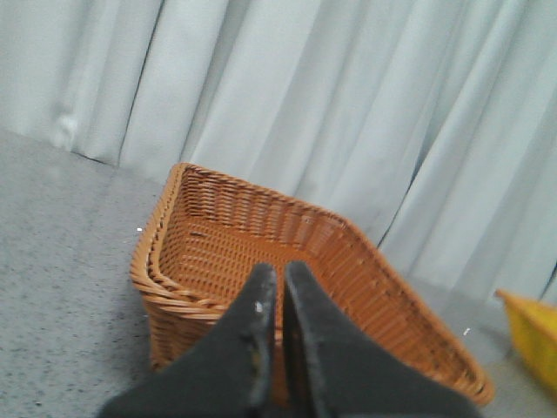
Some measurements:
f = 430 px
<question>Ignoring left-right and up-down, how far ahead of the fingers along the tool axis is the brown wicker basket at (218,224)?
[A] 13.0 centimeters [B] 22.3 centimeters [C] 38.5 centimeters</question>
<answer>C</answer>
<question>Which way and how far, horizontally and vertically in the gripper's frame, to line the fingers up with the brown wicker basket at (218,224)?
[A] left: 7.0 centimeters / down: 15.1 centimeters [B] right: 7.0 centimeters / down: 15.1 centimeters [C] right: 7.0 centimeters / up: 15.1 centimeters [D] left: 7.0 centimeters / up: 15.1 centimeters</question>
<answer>A</answer>
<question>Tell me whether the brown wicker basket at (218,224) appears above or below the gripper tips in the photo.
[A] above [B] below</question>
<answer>A</answer>
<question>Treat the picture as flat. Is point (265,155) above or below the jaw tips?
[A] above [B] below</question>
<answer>A</answer>
